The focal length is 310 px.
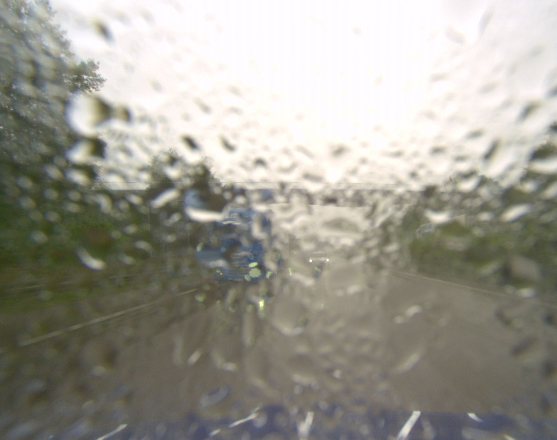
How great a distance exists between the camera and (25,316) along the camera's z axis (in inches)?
399

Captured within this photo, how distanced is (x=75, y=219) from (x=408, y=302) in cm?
2738

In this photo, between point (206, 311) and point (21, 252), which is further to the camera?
point (21, 252)

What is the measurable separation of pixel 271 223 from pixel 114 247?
1400 centimetres

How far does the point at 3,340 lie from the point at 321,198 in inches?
1746

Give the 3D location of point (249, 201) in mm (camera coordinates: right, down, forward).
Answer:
(-3669, -2308, 44925)

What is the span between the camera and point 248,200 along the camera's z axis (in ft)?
146

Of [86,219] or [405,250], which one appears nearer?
[405,250]

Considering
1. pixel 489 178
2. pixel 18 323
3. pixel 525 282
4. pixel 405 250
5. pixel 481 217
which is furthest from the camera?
pixel 489 178

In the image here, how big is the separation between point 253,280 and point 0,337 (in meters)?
8.94

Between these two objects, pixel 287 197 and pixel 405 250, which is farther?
pixel 287 197

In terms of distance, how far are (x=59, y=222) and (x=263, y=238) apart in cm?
1757

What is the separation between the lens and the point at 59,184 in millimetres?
28743

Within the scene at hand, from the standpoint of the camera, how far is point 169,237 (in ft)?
83.1

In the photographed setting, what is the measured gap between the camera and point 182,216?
25383mm

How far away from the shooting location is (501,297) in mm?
5132

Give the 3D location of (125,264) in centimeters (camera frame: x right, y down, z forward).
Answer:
(-1095, 338, 2401)

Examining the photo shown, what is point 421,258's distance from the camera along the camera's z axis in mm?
19542

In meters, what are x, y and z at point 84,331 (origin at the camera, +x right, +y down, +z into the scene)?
(-4.48, 2.64, 7.63)

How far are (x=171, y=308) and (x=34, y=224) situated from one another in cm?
1542

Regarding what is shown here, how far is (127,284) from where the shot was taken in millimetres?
17371

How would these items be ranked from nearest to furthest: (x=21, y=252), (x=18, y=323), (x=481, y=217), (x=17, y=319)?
1. (x=18, y=323)
2. (x=17, y=319)
3. (x=21, y=252)
4. (x=481, y=217)

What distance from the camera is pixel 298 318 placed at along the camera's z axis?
754cm
